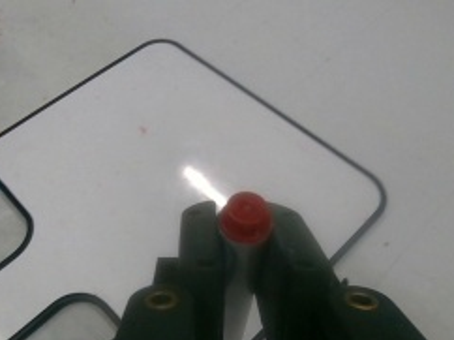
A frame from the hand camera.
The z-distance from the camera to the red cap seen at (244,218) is 9 centimeters.
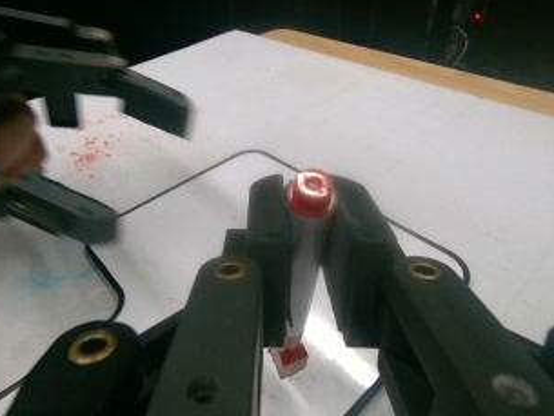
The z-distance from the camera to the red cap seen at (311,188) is 9 centimeters.
